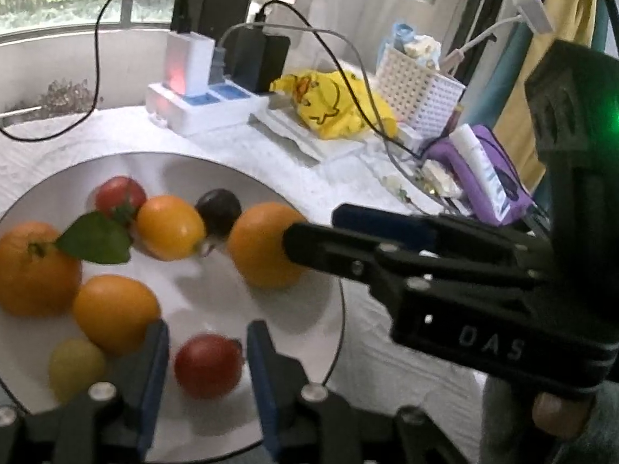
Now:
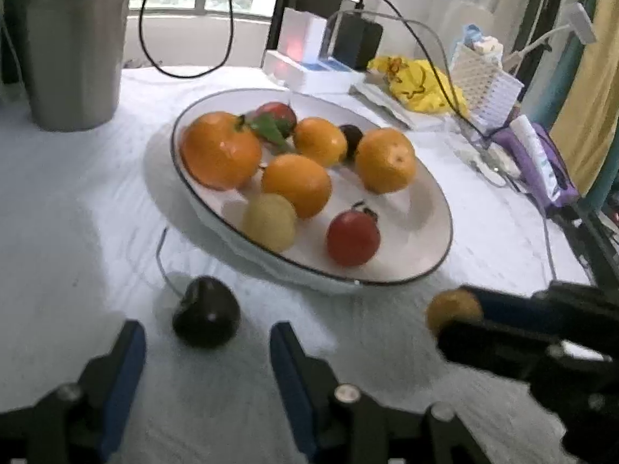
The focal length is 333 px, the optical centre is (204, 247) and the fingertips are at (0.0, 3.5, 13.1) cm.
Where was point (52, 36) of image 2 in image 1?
out of view
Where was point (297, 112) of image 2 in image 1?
[148, 187]
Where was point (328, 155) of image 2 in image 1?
[179, 246]
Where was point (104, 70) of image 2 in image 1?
out of view
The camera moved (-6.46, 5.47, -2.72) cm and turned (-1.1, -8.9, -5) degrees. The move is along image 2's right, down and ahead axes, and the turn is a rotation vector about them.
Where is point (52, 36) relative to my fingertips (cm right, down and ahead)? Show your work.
Same point in image 1: out of view, so can't triangulate
Depth by eye ≈ 15.7 cm
Right of the camera ≈ -9.3 cm
Down from the camera ≈ -12.9 cm
Offset = (right, down, depth) − fingertips = (-9.3, -12.9, 15.7) − (0.0, 3.5, 13.1) = (-9.3, -16.4, 2.6) cm
Between the fingers? no
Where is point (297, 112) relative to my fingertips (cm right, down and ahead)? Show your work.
Same point in image 1: (148, 187)
Lens distortion: too large to triangulate
Depth by eye ≈ 23.1 cm
Right of the camera ≈ 7.1 cm
Down from the camera ≈ -10.3 cm
Offset = (right, down, depth) − fingertips = (7.1, -10.3, 23.1) − (0.0, 3.5, 13.1) = (7.1, -13.8, 10.0) cm
Between the fingers? no
